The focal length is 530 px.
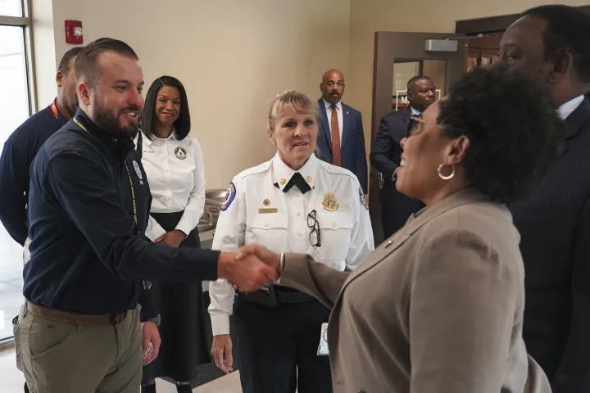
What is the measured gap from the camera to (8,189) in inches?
88.0

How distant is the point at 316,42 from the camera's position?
5371 mm

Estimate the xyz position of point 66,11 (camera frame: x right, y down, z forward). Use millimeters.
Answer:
(-1481, -1199, 3416)

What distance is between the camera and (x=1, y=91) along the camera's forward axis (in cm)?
346

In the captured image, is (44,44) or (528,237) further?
(44,44)

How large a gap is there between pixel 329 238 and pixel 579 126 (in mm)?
872

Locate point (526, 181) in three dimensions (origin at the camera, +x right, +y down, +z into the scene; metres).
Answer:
(0.43, -0.03, 0.99)

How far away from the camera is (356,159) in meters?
4.63

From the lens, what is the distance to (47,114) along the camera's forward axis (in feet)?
7.79

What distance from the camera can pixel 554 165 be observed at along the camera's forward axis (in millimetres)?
1254

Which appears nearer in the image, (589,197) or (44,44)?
(589,197)

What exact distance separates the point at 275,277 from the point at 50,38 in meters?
2.73

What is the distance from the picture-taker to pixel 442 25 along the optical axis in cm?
502

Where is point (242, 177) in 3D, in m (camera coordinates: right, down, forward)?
(-0.19, -0.07, 1.94)

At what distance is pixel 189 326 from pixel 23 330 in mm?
1272

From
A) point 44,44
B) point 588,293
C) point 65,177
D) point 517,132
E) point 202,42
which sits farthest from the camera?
point 202,42

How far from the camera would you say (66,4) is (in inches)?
134

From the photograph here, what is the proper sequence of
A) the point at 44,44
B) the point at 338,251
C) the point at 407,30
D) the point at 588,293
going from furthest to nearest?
the point at 407,30
the point at 44,44
the point at 338,251
the point at 588,293

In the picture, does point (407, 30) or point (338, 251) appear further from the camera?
point (407, 30)

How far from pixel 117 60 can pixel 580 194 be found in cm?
130

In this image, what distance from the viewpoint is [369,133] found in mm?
5590

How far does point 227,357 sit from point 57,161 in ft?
3.13

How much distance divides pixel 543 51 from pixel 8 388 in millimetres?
3077
